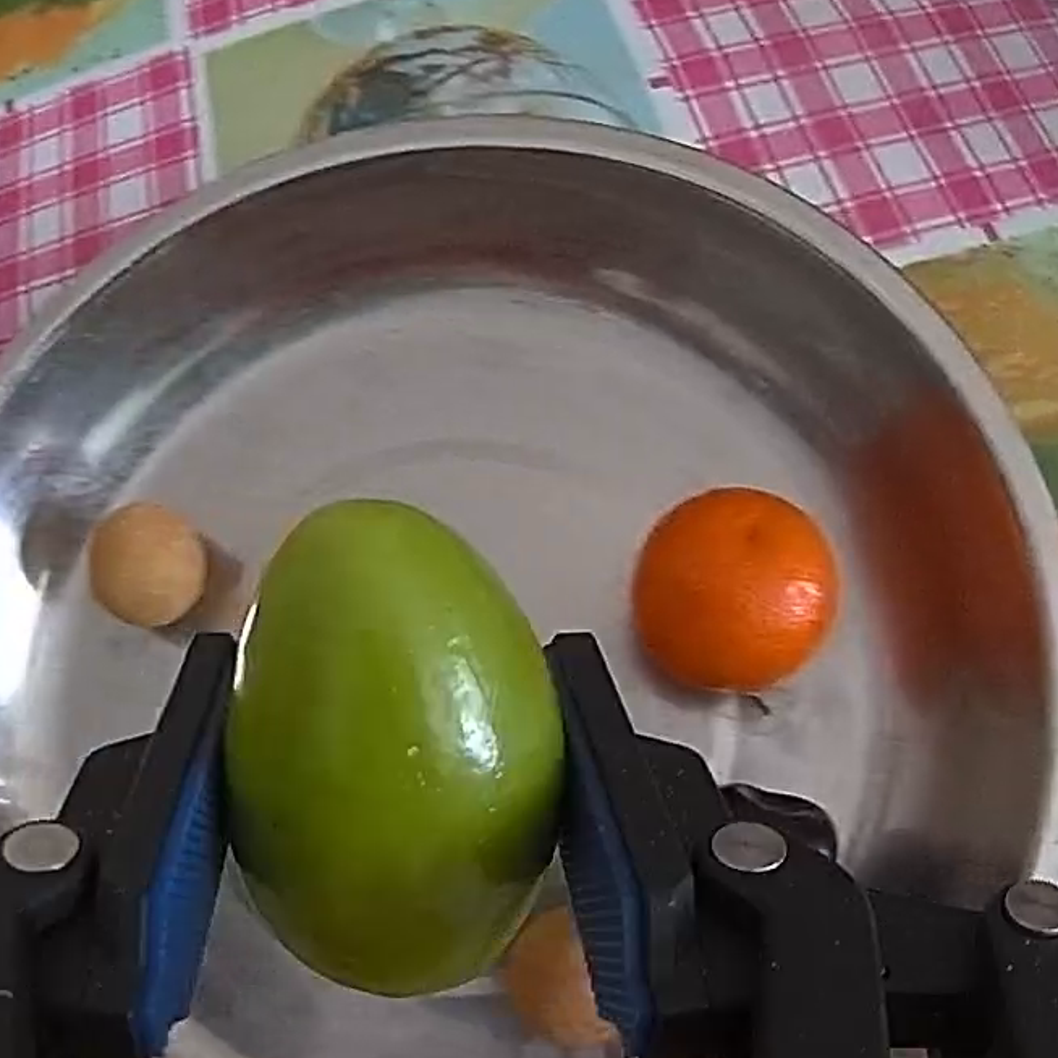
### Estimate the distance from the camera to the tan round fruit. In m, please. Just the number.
0.198

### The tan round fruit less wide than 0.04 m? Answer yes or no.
yes

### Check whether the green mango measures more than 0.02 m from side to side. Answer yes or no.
yes

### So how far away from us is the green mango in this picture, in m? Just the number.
0.088

